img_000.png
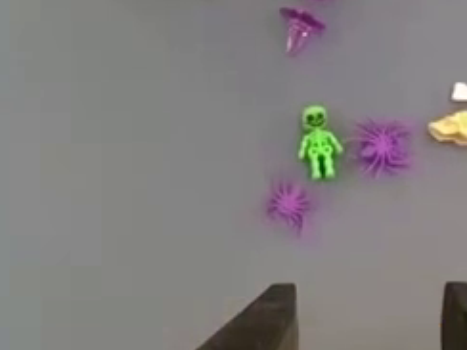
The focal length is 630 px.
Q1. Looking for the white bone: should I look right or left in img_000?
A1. Right.

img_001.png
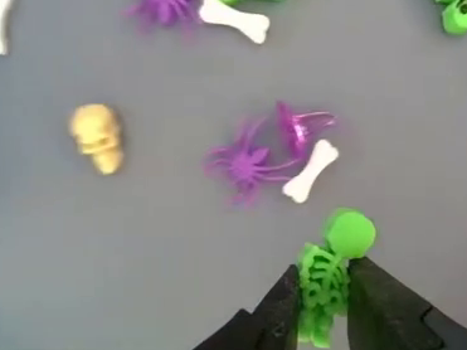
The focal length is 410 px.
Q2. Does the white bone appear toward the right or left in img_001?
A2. Right.

